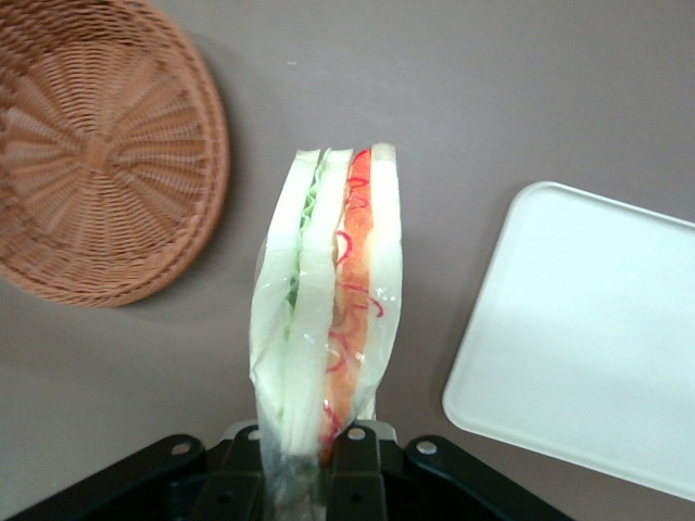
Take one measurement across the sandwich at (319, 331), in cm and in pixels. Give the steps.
True size ≈ 4.5 cm
Endpoints: (249, 326), (396, 337)
Size in pixels = √((396 − 249)² + (337 − 326)²) = 147 px
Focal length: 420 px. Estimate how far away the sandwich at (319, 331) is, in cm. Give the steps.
Depth = focal length × true size ÷ size in pixels = 420 × 4.5 ÷ 147 = 12.9 cm
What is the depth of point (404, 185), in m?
0.415
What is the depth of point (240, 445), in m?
0.112
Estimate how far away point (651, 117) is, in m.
0.387
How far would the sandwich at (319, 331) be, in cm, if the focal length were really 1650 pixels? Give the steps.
Depth = focal length × true size ÷ size in pixels = 1650 × 4.5 ÷ 147 = 50.5 cm
